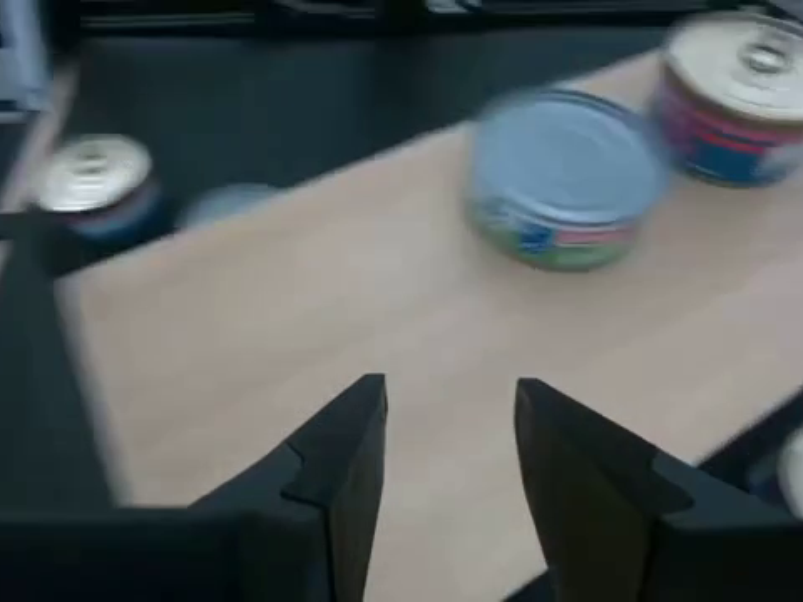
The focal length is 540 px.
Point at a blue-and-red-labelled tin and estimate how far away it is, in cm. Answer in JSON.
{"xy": [756, 89], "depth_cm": 24.7}
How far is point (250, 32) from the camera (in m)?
0.590
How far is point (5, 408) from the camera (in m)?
0.357
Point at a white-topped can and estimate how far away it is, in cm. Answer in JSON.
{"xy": [97, 189], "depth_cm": 40.9}
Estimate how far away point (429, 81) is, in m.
0.550
